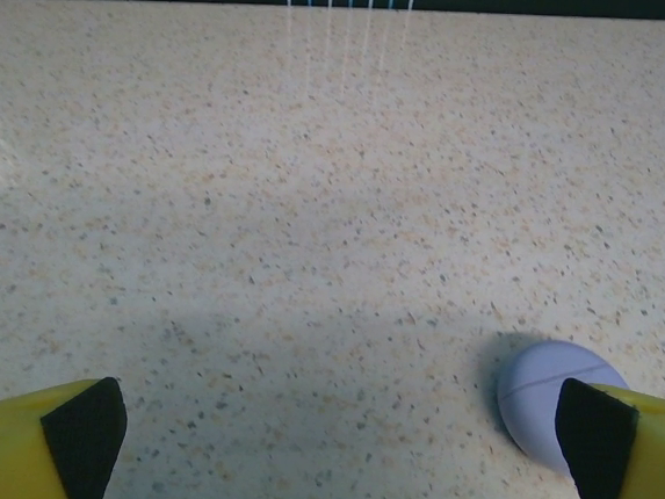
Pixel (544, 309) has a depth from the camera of 208 mm.
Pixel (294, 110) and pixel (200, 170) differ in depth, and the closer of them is pixel (200, 170).
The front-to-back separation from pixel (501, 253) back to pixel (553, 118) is 80 mm.
